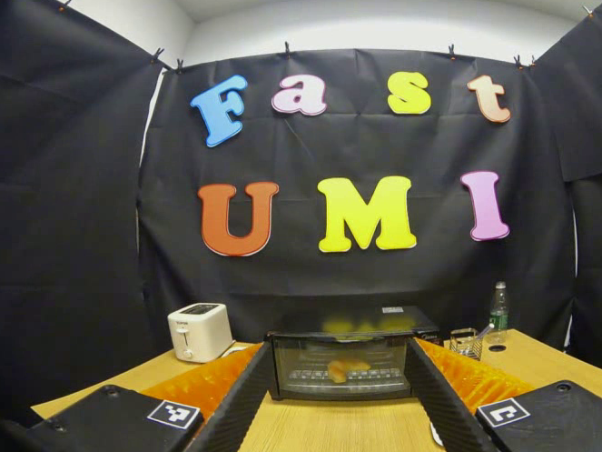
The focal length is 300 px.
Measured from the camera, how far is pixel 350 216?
947 mm

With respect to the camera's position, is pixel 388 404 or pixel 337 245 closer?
pixel 388 404

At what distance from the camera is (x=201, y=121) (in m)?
1.087

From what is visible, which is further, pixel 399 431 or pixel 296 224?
pixel 296 224

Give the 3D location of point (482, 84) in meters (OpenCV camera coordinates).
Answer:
(0.763, -0.705, 0.930)

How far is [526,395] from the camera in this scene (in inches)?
2.26

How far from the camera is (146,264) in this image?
983mm

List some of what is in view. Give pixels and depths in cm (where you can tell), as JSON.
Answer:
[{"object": "glass cup", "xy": [462, 342]}, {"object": "green-labelled bottle", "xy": [498, 308], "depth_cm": 62.1}, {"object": "white toaster", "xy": [199, 331], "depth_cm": 64.9}, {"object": "black electric oven", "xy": [346, 351], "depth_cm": 47.0}]

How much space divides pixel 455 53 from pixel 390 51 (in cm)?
33.7

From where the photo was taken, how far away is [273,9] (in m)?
1.553

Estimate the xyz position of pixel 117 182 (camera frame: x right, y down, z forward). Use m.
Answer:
(-0.676, -0.170, 0.893)

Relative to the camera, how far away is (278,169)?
1.017m

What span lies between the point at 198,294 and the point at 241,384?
95.9 centimetres

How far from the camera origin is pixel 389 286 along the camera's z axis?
2.879 feet

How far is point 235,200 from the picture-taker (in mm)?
1007

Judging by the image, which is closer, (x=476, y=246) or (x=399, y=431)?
(x=399, y=431)

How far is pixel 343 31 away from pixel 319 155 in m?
1.203

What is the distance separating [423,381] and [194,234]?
1.011 metres
